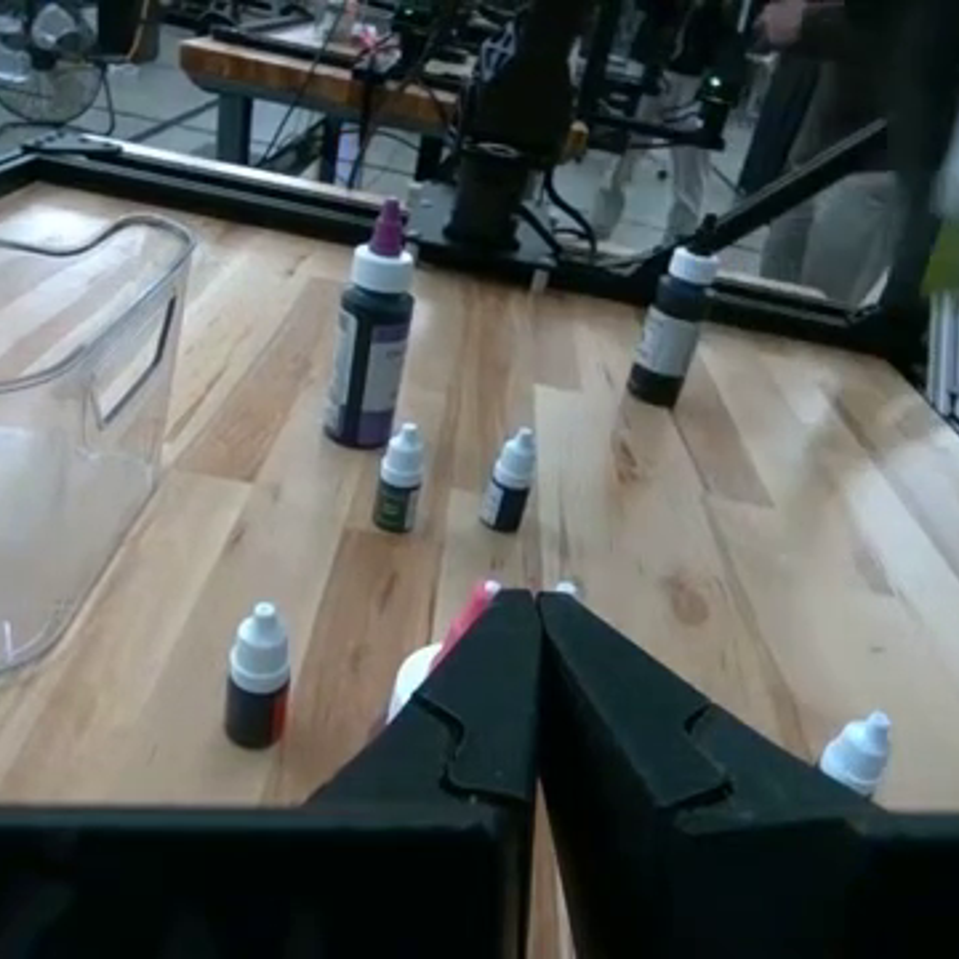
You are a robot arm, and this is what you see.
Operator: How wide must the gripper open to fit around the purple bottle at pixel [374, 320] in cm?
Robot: Somewhere near 3.4 cm.
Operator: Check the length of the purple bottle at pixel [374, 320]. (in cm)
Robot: It comes to about 11.9 cm.
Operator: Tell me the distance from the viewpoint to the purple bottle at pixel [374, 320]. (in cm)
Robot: Roughly 39.9 cm from the viewpoint.
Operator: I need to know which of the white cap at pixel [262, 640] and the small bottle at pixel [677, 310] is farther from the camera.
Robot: I'd go with the small bottle.
